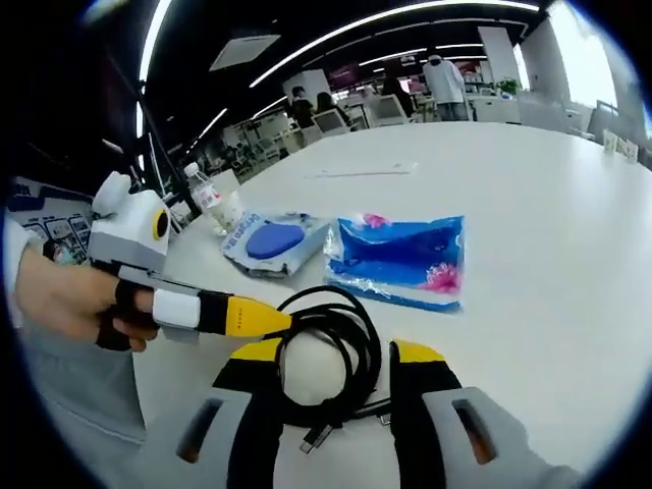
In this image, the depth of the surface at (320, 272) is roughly 0.234 m.
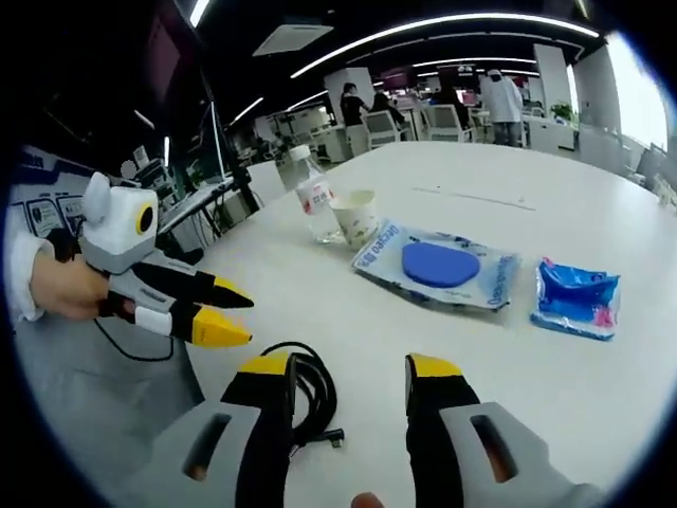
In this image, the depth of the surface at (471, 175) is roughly 0.500 m.
